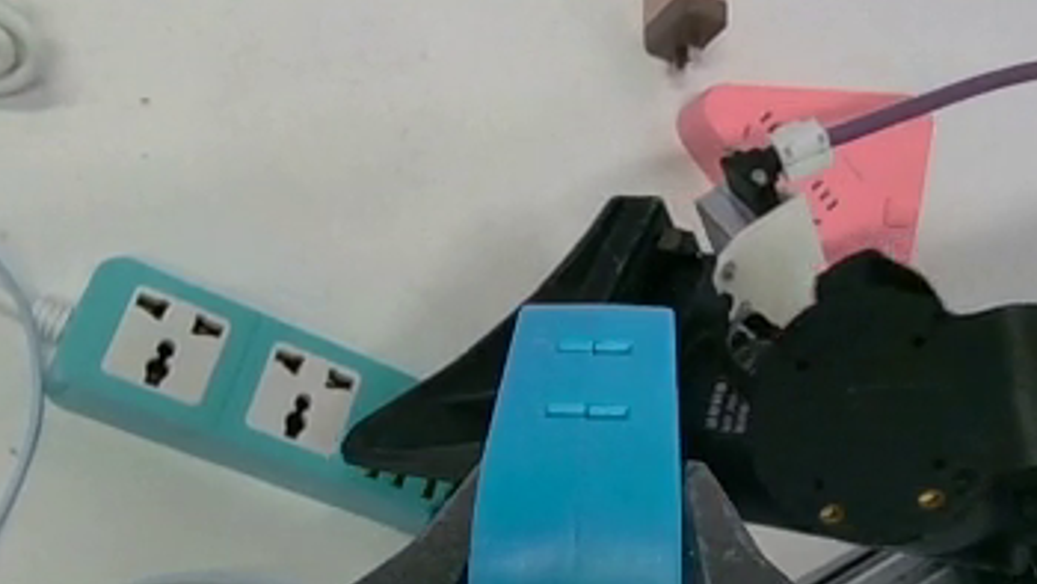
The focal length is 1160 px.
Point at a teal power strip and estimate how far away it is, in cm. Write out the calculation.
Position in the image: (161, 357)
Endpoints: (232, 468), (289, 325)
Span in the image = sqrt((289 - 232)^2 + (468 - 325)^2) = 154 px
Physical span: about 5.4 cm
Distance from the camera = focal length * physical span / span in the image = 1160 * 5.4 / 154 = 40.7 cm
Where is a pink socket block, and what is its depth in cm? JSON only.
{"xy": [866, 203], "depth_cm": 58.5}
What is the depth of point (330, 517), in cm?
43.8
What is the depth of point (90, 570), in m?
0.391
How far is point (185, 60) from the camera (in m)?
0.458
